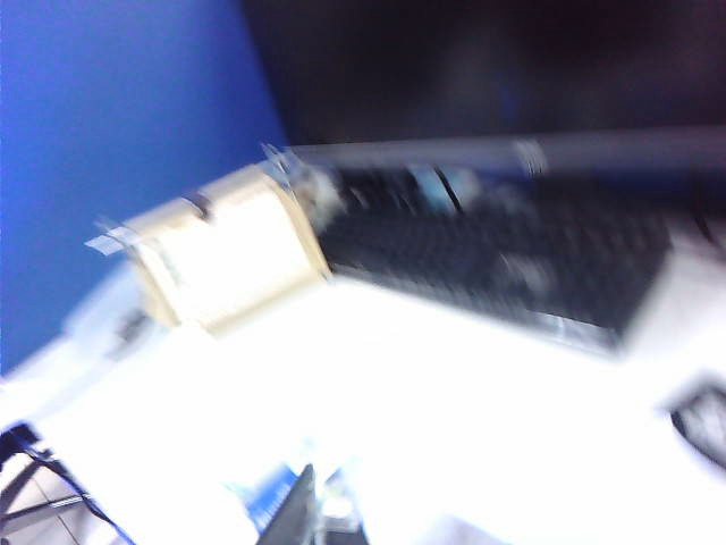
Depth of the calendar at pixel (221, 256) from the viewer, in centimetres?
Around 60.6 cm.
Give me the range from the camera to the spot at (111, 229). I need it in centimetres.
Around 72.4 cm.
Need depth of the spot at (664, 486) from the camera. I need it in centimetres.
Around 34.1 cm.
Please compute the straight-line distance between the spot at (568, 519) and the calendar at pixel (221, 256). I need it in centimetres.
Around 44.2 cm.
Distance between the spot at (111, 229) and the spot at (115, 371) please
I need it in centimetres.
Around 21.0 cm.
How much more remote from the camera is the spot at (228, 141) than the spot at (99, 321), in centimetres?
Around 14.6 cm.
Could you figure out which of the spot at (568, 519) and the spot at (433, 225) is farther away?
The spot at (433, 225).
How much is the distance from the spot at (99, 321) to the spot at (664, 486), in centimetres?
Around 64.0 cm.
